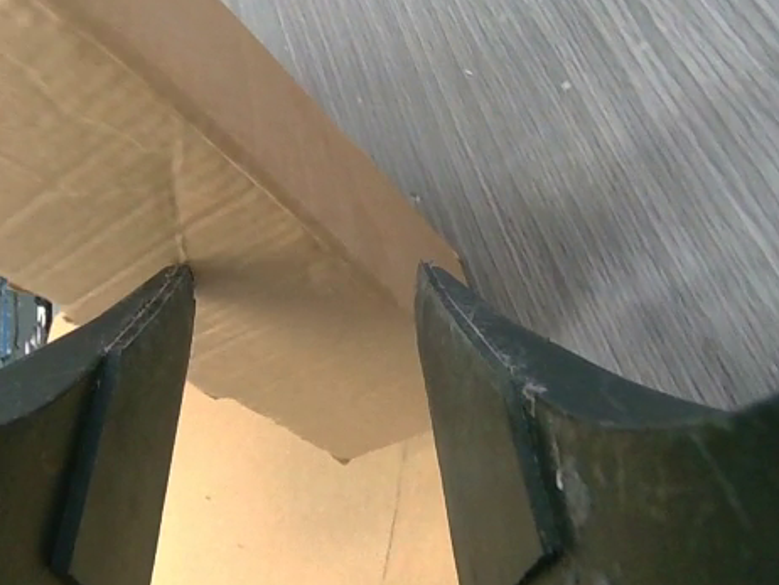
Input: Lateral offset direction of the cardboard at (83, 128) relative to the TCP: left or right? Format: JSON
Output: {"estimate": "left"}
